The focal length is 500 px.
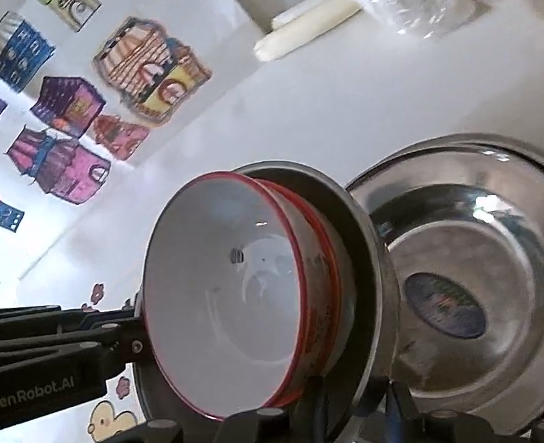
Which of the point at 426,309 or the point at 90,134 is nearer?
the point at 426,309

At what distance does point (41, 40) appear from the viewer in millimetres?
369

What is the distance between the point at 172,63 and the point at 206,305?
0.298 m

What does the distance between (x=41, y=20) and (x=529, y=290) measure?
400 millimetres

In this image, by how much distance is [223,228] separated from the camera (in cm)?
18.0

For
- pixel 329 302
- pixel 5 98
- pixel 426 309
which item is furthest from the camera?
pixel 5 98

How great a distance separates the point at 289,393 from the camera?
129 millimetres

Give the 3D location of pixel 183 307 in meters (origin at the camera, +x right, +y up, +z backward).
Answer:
(-0.033, -0.031, -0.181)

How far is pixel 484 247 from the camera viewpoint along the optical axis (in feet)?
0.749

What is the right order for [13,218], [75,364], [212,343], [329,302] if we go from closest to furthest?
1. [329,302]
2. [75,364]
3. [212,343]
4. [13,218]

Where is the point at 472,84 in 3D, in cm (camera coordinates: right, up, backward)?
(12.3, 8.9, -28.6)

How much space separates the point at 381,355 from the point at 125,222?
1.230 feet

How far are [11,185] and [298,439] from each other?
0.484 meters

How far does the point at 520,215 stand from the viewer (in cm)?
21.4

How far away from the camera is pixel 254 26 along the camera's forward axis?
1.319 feet

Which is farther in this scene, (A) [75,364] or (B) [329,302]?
(A) [75,364]

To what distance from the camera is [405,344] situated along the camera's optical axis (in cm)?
23.5

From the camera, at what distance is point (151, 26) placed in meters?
0.388

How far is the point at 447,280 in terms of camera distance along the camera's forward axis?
9.26 inches

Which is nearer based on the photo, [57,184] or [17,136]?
[17,136]

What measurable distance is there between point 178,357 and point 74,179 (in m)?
0.376

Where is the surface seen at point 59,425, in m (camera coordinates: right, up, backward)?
(-0.213, -0.187, -0.419)

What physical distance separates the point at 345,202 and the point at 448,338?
0.385ft
